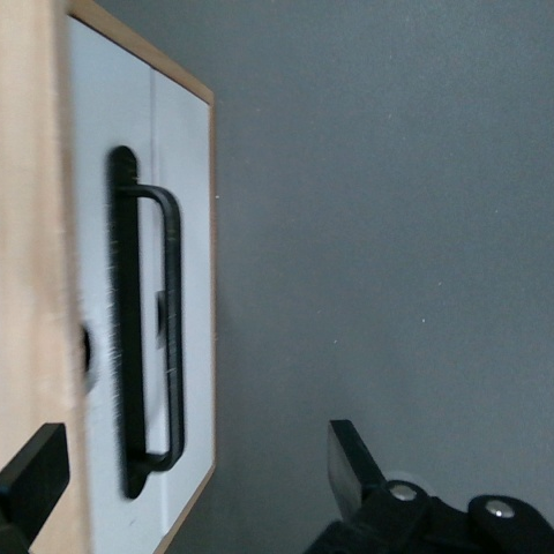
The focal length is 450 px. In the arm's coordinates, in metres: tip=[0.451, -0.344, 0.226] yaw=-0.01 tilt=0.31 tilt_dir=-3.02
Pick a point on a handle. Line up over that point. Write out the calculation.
Handle: at (140, 462)
Going straight down, the gripper lands at: (298, 318)
Gap right in the picture ≈ -0.070 m
Gap up in the picture ≈ -0.059 m
Picture right, in the arm's axes = (cos(yaw), sin(yaw)) = (cos(-0.01), sin(-0.01)) = (1.000, -0.010)
Picture up, in the arm's axes = (-sin(yaw), cos(yaw)) = (0.010, 1.000)
Move = gap right · picture right + gap up · picture up = -0.070 · (1.000, -0.010) + (-0.059) · (0.010, 1.000) = (-0.071, -0.058) m
Target = tip + move = (0.451, -0.344) + (-0.071, -0.058) = (0.380, -0.402) m
Length of the move = √((-0.071)² + (-0.058)²) = 0.092 m
Lined up already (within 0.02 m)? 0.092 ≥ 0.02, so no
